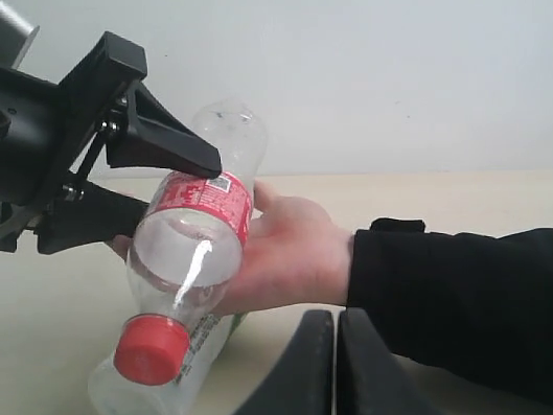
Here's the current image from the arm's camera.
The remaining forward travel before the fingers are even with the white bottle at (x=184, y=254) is 12 cm.
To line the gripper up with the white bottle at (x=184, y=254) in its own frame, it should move 7 cm left and 4 cm down.
